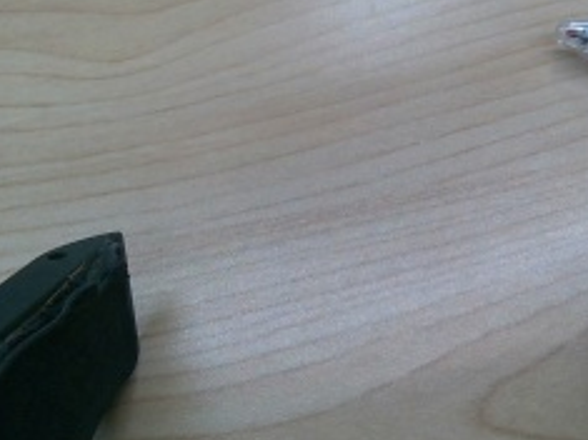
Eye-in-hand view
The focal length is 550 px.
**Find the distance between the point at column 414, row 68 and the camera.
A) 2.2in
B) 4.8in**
B

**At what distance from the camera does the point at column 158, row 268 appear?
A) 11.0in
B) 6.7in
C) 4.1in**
C

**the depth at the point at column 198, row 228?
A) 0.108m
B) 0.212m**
A

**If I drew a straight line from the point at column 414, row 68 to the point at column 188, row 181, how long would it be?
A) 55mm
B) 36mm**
A

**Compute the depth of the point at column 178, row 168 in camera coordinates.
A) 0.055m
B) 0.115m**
B

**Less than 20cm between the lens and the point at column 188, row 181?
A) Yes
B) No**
A

